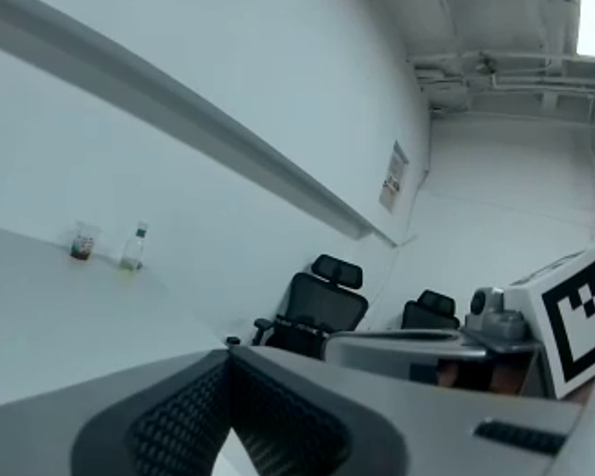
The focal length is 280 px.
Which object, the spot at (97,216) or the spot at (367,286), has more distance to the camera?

spot at (367,286)

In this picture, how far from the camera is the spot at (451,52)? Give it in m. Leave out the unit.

2.01

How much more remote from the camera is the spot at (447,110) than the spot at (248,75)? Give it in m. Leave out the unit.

1.82

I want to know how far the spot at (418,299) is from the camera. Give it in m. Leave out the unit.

2.57

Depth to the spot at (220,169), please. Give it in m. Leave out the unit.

1.22

